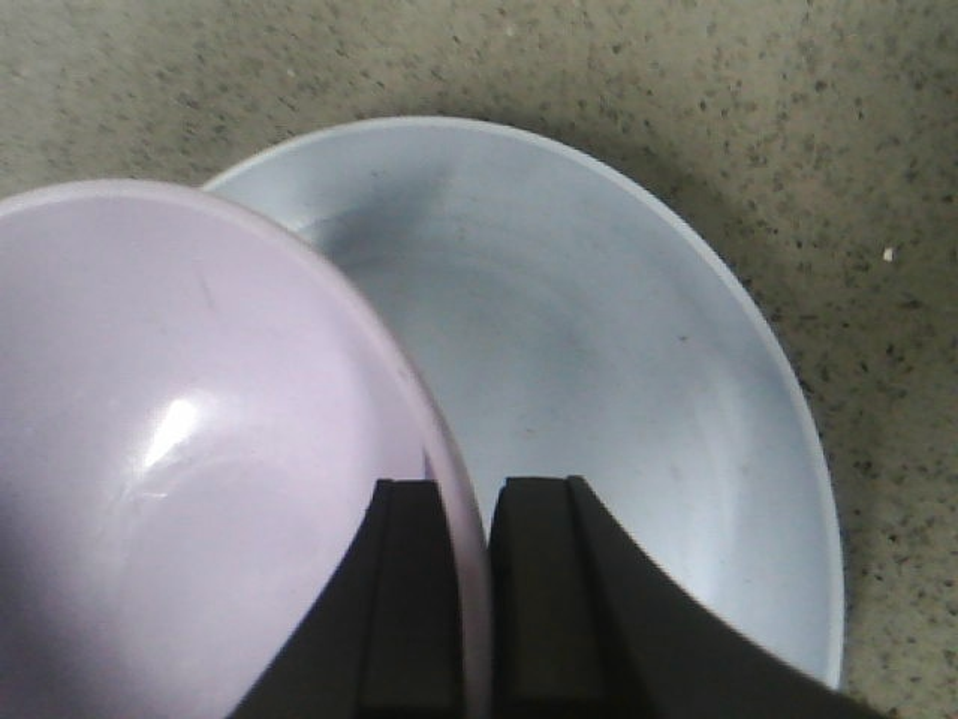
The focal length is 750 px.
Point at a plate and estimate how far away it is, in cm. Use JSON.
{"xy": [580, 336], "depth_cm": 19.5}
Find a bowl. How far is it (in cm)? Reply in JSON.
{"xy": [211, 400], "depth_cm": 15.9}
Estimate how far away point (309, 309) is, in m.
0.136
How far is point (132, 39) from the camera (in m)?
0.291
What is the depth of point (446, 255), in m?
0.209
